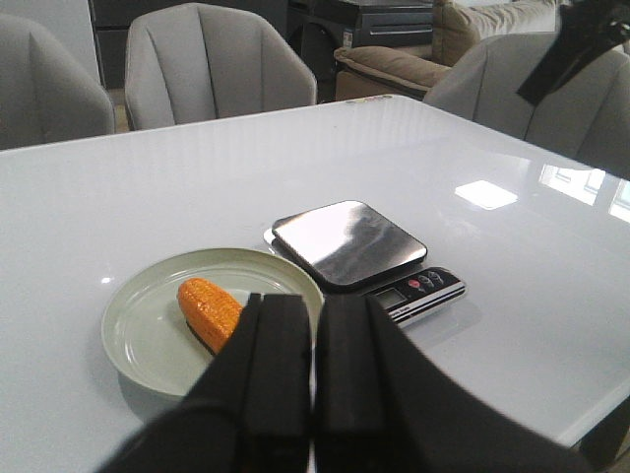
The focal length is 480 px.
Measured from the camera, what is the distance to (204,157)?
81.1cm

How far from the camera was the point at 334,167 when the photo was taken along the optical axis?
806mm

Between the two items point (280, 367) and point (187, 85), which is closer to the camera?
point (280, 367)

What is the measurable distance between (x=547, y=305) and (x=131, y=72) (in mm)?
969

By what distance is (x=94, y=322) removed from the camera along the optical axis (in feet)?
1.503

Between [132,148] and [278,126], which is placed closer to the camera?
[132,148]

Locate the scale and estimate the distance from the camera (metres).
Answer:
(346, 242), 0.536 metres

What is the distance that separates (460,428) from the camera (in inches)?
2.54

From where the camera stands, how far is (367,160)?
0.838 m

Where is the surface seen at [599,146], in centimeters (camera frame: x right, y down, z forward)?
(62.3, -15.0, 106.8)

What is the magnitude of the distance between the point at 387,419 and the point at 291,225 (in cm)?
48.7

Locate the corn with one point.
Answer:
[209, 307]

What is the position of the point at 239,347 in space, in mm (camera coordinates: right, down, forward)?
(-14, 25, 90)

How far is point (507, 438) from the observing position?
0.062 meters

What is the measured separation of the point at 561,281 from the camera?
56.3cm

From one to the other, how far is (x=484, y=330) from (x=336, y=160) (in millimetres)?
427

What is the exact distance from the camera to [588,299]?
1.764 ft

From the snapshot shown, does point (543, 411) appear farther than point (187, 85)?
No

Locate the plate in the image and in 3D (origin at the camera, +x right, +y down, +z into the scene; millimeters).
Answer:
(148, 340), at (-149, 111, 430)

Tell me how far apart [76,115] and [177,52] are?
29.9 cm
